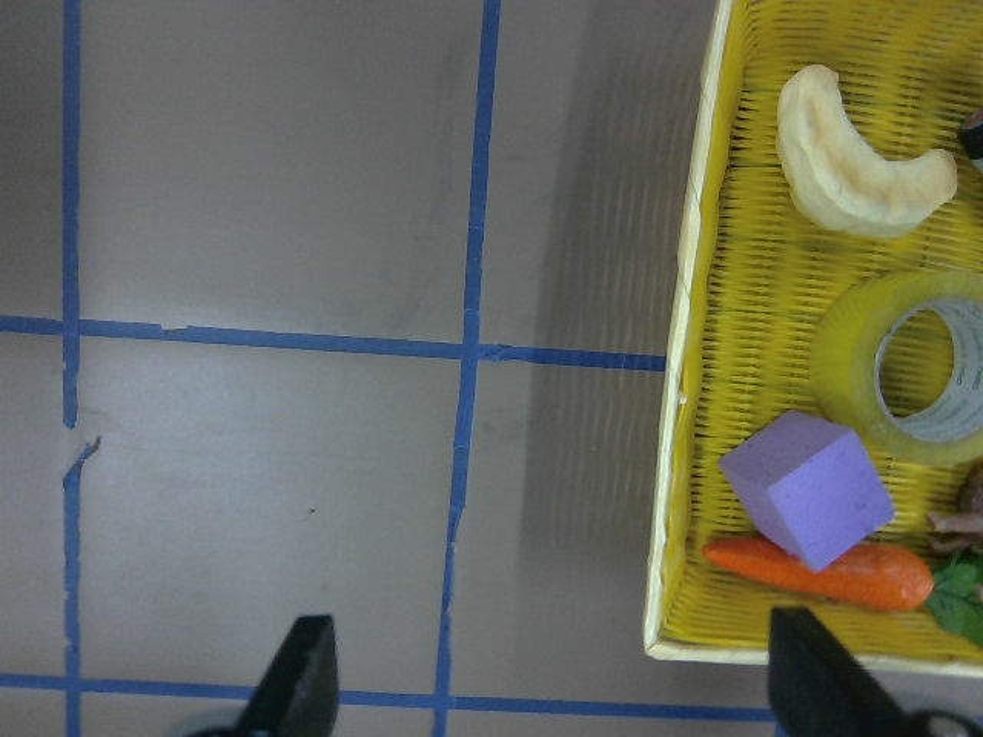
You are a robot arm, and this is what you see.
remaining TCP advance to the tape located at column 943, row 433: 0.253 metres
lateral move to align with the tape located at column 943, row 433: 0.245 metres right
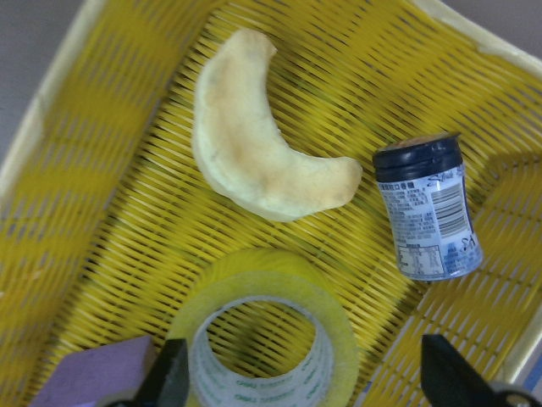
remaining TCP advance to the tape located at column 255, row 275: 0.055 metres
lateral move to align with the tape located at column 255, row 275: 0.022 metres left
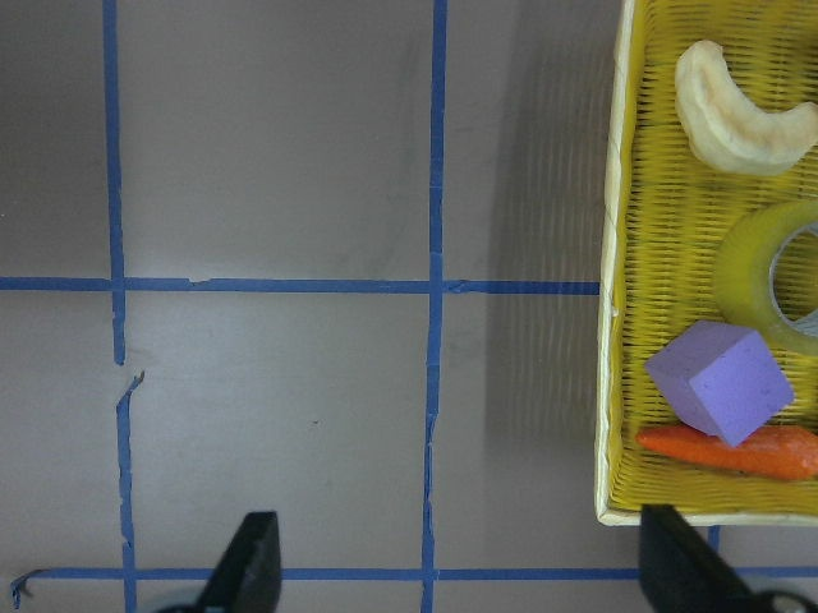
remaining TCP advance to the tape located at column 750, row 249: 0.269 metres
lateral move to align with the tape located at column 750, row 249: 0.225 metres right
